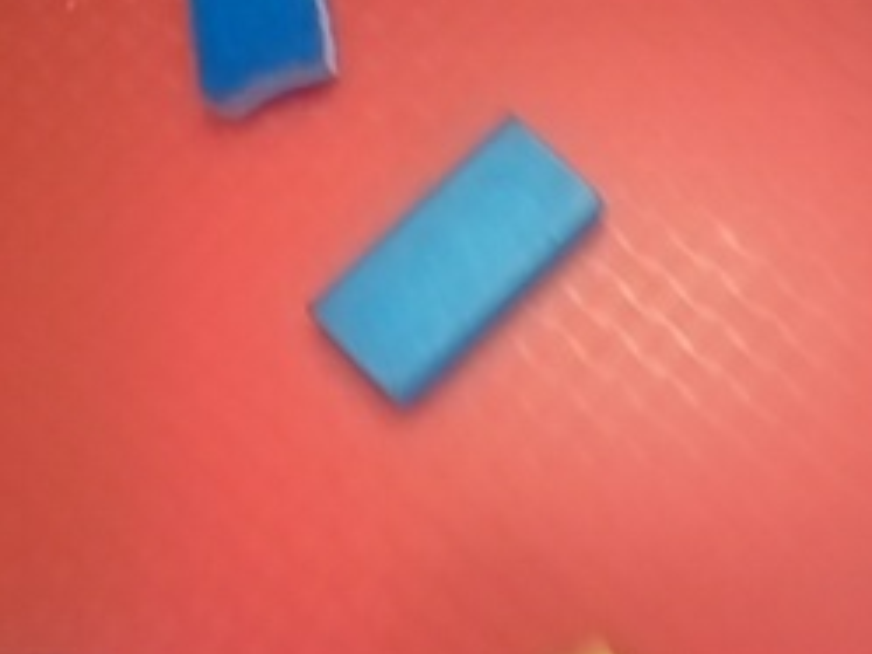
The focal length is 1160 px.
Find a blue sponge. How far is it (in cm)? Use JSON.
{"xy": [499, 222], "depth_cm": 24.8}
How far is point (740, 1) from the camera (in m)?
0.270
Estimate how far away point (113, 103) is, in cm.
26.0
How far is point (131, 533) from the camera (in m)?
0.243
